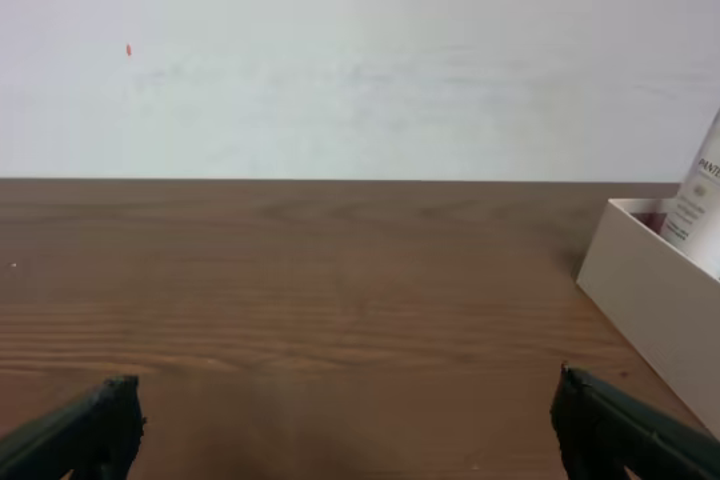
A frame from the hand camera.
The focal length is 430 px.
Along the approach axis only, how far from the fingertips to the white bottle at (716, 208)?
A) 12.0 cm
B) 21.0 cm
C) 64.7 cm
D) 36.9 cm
B
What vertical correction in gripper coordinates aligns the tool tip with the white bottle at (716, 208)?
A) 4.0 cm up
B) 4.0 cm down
B
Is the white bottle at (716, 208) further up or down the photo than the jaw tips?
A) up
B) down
A
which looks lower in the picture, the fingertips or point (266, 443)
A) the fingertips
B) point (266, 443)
B
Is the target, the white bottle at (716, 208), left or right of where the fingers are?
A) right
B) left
A
